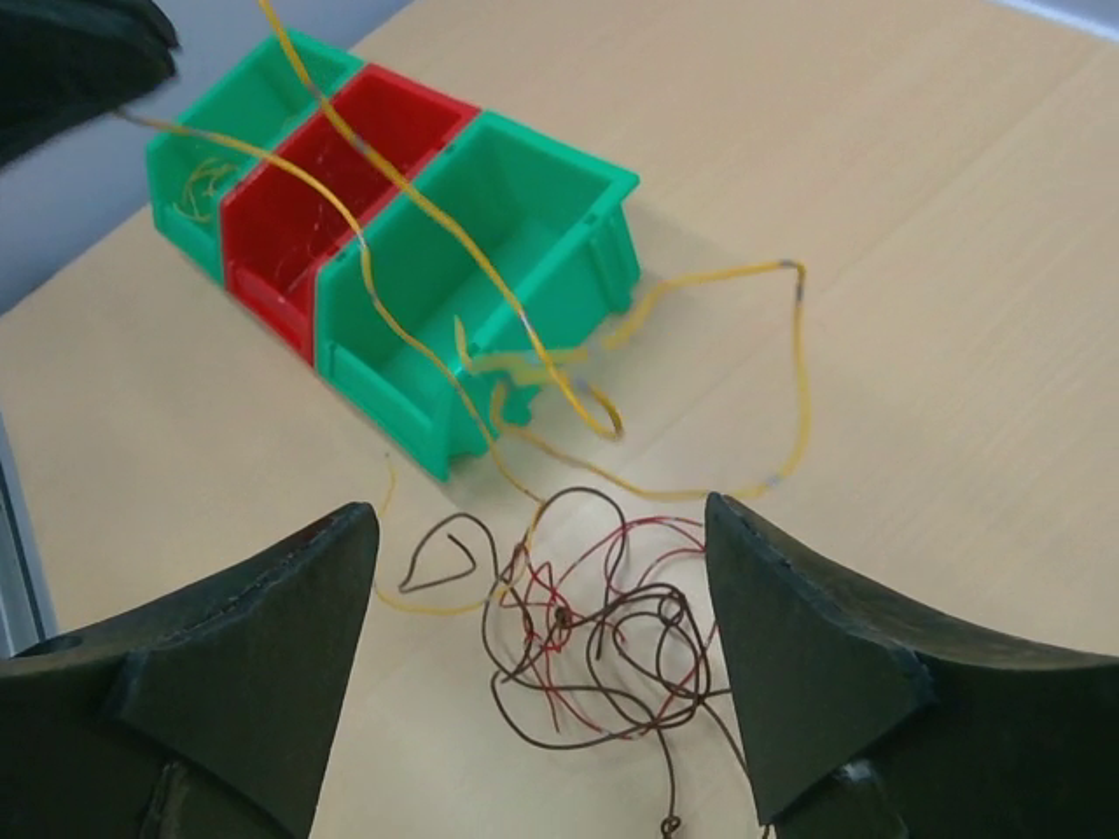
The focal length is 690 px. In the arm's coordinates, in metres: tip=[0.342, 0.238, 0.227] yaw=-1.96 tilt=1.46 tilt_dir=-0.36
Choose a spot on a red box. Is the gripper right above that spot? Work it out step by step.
Red box: pixel (282, 231)
Where the gripper would land: (663, 695)
Error right in the image ≈ -0.218 m
Error up in the image ≈ 0.290 m
Image right, in the arm's axes = (cos(yaw), sin(yaw)) = (cos(-1.96), sin(-1.96)) = (-0.379, -0.925)
Image up, in the arm's axes = (-sin(yaw), cos(yaw)) = (0.925, -0.379)
Move = error right * image right + error up * image up = -0.218 * (-0.379, -0.925) + 0.290 * (0.925, -0.379) = (0.351, 0.092) m
New position = tip + move = (0.342, 0.238) + (0.351, 0.092) = (0.693, 0.330) m
Length of the move = sqrt(0.351^2 + 0.092^2) = 0.363 m
Lined up (within 0.02 m)? 0.363 >= 0.02, so no
